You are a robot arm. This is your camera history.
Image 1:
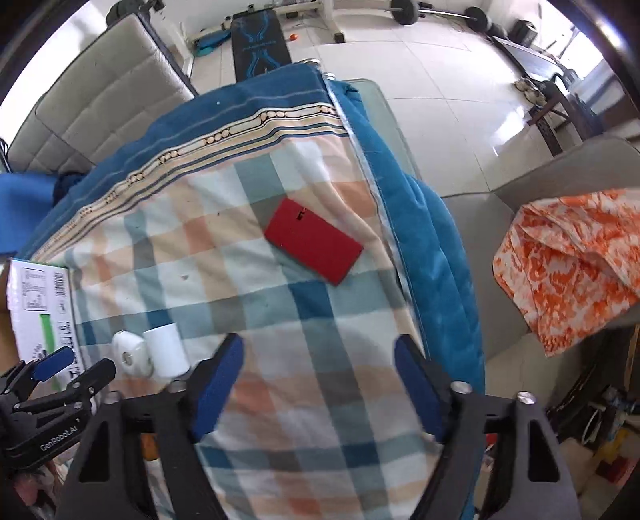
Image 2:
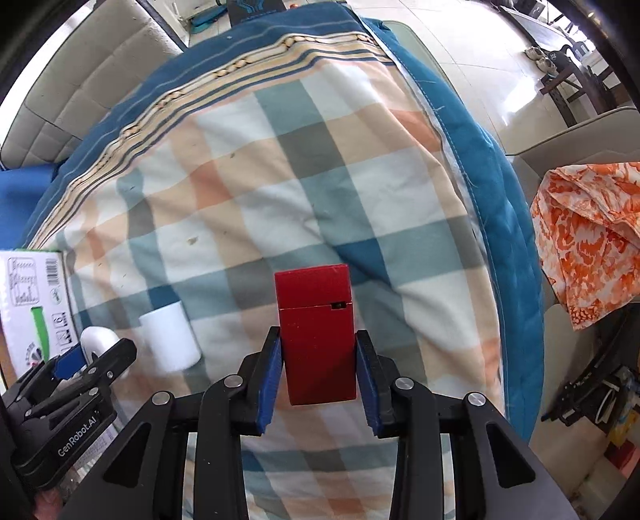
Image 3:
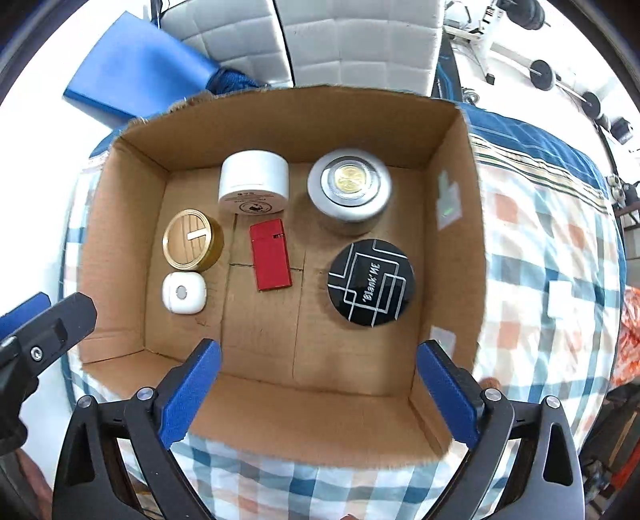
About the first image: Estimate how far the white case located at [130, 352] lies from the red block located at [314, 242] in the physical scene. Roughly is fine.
About 191 millimeters, straight-line.
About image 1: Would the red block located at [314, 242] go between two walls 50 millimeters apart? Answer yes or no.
yes
